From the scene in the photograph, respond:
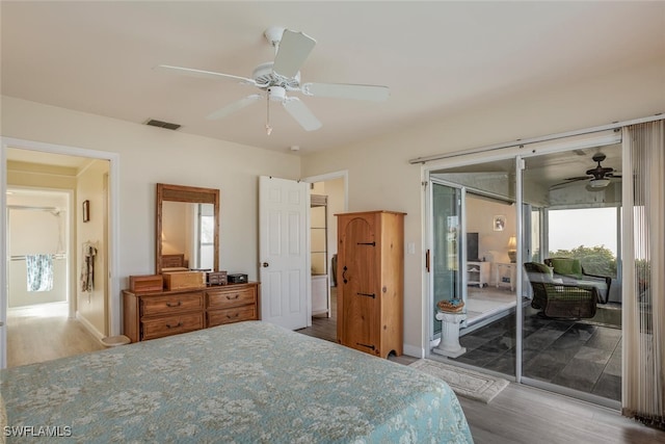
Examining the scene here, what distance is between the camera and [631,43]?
7.43 feet

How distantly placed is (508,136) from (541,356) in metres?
1.99

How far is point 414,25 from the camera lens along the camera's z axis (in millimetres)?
2070

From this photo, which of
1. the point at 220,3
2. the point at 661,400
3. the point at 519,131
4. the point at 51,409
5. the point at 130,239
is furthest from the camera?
the point at 130,239

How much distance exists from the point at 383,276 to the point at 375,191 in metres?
1.11

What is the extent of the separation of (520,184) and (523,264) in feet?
2.41

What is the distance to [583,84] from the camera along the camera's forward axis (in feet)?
9.26

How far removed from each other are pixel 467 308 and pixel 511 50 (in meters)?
2.59

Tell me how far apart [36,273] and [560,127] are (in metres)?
8.59

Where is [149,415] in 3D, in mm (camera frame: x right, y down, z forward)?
(-676, 713, 1318)

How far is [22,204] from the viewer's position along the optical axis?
6789 mm

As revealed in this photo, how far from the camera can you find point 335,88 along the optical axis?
2043 millimetres

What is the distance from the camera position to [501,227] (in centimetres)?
347

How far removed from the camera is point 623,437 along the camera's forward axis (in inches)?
91.4

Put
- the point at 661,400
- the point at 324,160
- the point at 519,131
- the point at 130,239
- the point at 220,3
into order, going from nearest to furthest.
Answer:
1. the point at 220,3
2. the point at 661,400
3. the point at 519,131
4. the point at 130,239
5. the point at 324,160

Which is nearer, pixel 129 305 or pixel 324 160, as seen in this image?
pixel 129 305

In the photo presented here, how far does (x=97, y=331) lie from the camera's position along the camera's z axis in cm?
480

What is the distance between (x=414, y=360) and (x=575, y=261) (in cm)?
182

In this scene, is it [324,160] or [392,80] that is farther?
[324,160]

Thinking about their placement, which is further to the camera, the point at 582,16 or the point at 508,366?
the point at 508,366

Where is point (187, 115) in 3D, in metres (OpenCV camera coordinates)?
(-1.45, -1.06, 3.58)

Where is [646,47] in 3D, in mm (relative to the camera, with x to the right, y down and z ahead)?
(2040, -1133, 2320)

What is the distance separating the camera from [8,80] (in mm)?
2738
